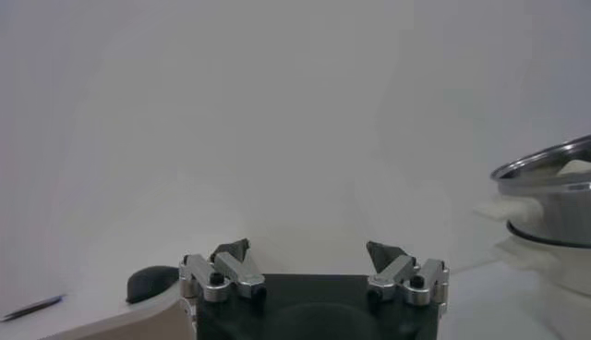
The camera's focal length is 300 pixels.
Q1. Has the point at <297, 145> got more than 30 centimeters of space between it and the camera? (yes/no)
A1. yes

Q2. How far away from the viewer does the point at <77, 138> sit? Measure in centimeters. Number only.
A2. 74

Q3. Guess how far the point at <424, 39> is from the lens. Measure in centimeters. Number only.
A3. 62

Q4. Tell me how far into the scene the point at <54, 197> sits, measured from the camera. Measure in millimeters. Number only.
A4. 774

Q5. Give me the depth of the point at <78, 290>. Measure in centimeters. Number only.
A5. 81

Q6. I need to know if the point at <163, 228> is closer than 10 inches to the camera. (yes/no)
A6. no

